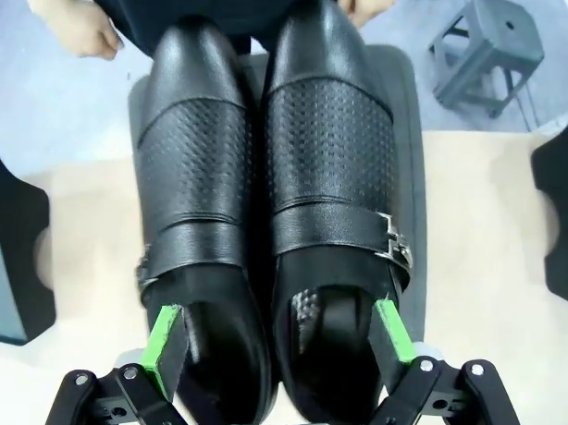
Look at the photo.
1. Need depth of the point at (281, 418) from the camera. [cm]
30.4 centimetres.
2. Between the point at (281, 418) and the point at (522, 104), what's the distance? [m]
It comes to 1.515 metres.
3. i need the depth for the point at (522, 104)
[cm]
I'd say 115.5 centimetres.
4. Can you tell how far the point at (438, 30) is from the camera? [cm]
122.1 centimetres, roughly.
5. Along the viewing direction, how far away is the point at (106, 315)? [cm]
Approximately 32.7 centimetres.
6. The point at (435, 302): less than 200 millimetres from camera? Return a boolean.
false
